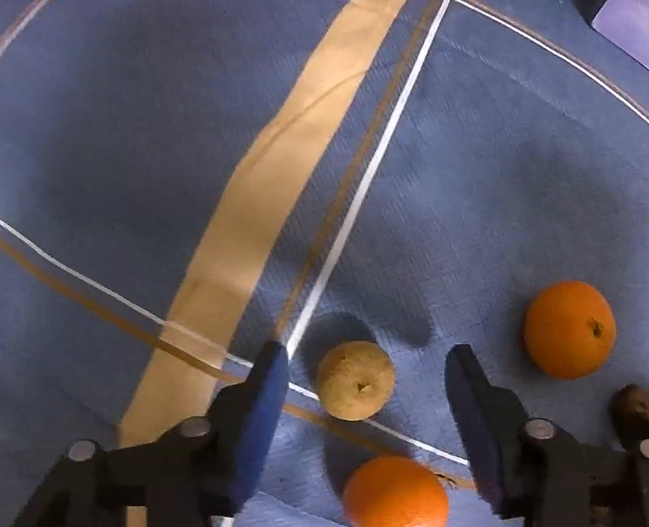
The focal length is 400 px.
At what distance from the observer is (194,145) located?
0.488 ft

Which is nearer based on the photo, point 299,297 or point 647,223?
point 299,297

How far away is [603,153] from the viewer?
6.67 inches

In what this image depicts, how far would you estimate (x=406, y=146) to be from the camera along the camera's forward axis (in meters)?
0.157

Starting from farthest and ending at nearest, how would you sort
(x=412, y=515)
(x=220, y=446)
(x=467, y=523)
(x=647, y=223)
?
(x=647, y=223) → (x=467, y=523) → (x=412, y=515) → (x=220, y=446)

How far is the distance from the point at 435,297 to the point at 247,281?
0.227 feet

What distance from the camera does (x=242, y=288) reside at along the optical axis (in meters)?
0.139

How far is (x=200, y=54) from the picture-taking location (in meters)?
0.159

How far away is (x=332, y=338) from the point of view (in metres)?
0.138

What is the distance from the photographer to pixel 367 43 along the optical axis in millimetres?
168

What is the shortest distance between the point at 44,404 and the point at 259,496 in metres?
0.090

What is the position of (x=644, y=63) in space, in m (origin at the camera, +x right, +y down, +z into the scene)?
(0.237, -0.149, 0.198)

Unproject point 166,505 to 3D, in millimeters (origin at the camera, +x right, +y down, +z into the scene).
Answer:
(-29, 43, 58)

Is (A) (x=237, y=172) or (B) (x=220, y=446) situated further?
(A) (x=237, y=172)

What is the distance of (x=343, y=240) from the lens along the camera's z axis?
146 mm

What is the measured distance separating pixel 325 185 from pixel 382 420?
0.090 m

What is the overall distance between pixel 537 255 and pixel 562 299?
0.031 m

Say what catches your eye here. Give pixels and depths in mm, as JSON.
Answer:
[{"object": "blue checked tablecloth", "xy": [98, 153], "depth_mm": 145}, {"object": "small tan-yellow round fruit", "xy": [355, 380], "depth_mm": 119}]
